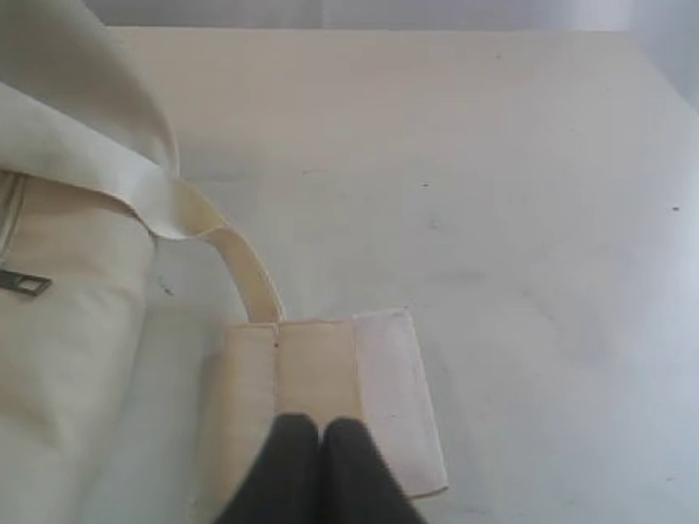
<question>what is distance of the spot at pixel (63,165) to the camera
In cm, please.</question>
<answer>34.5 cm</answer>
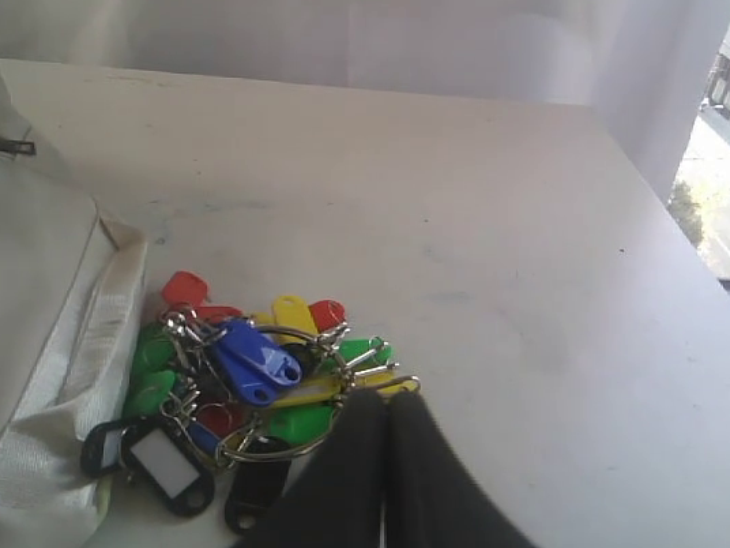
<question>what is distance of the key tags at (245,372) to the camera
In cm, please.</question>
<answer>33.7 cm</answer>
